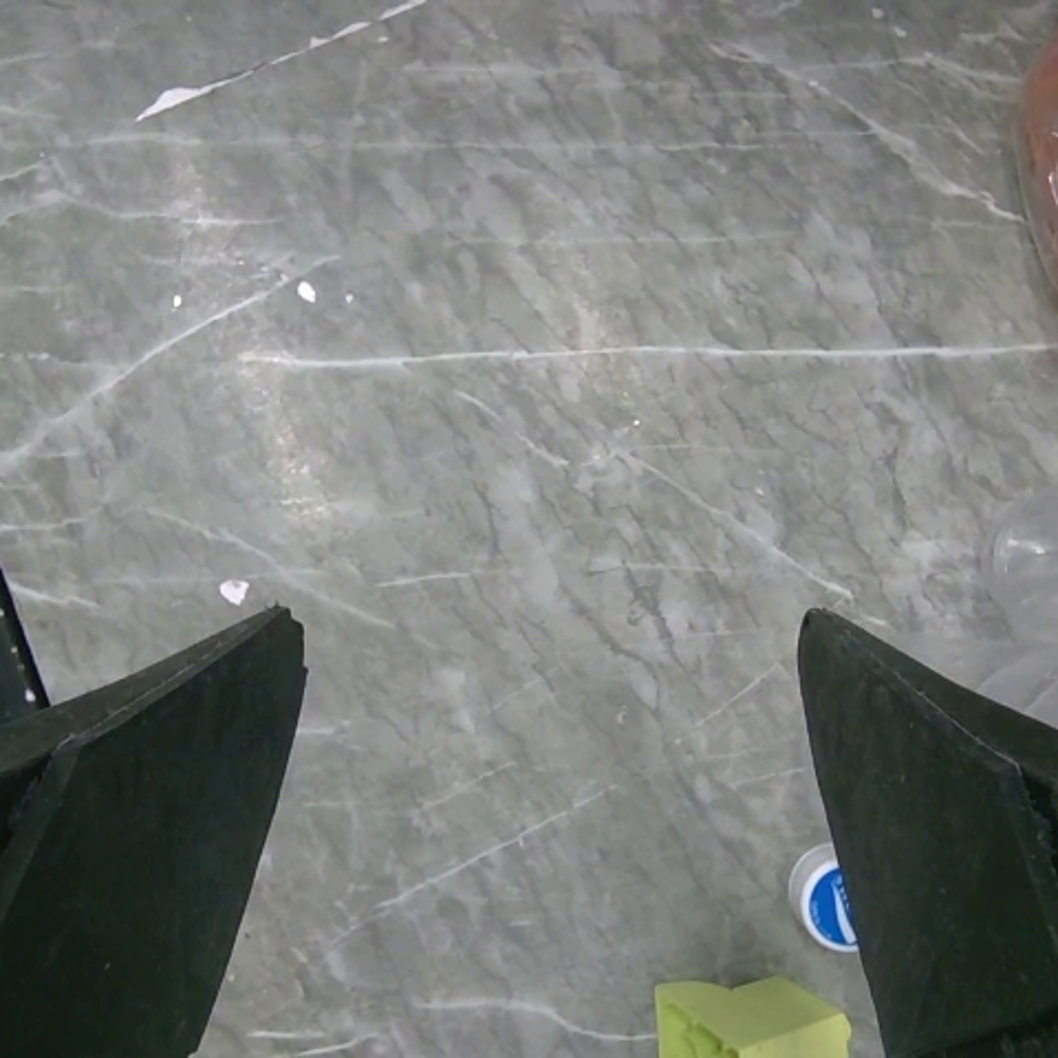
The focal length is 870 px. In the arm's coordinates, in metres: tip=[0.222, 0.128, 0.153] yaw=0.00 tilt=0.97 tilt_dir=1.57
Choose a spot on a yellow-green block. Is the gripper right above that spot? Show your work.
Yellow-green block: at (765, 1019)
Going straight down, the gripper lands at: (566, 621)
Offset right in the image: about 0.059 m
Offset up in the image: about -0.117 m
Image right, in the arm's axes = (cos(yaw), sin(yaw)) = (cos(0.00), sin(0.00)) = (1.000, 0.000)
Image up, in the arm's axes = (-sin(yaw), cos(yaw)) = (0.000, 1.000)
Move = offset right * image right + offset up * image up = 0.059 * (1.000, 0.000) + (-0.117) * (0.000, 1.000) = (0.059, -0.117) m
Target = tip + move = (0.222, 0.128) + (0.059, -0.117) = (0.281, 0.011) m
Distance to move = sqrt(0.059^2 + (-0.117)^2) = 0.131 m
Lined up (within 0.02 m)? 0.131 >= 0.02, so no
